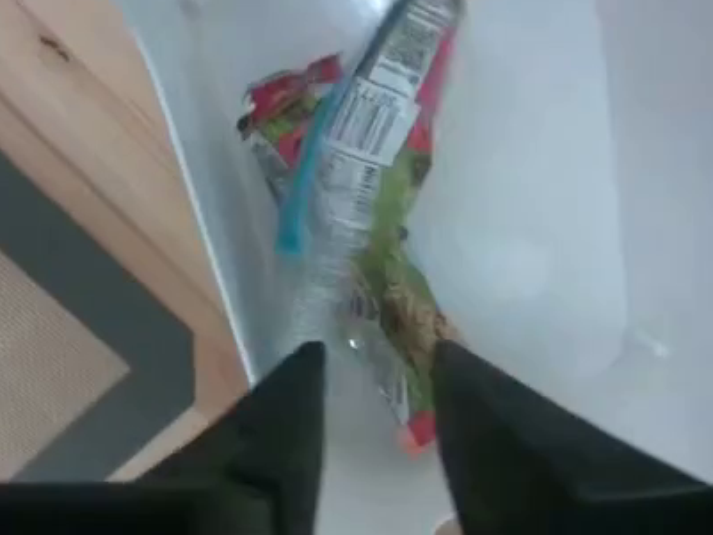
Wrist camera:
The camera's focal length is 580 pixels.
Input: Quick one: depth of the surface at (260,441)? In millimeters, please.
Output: 67 mm
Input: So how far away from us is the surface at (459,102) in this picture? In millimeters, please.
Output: 191 mm
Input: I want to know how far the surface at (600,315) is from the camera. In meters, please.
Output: 0.214 m
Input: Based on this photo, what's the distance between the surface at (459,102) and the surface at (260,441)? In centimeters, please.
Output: 15.1 cm
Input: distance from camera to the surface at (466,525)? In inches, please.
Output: 3.5 in
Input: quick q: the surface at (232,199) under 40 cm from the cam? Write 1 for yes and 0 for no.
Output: 1
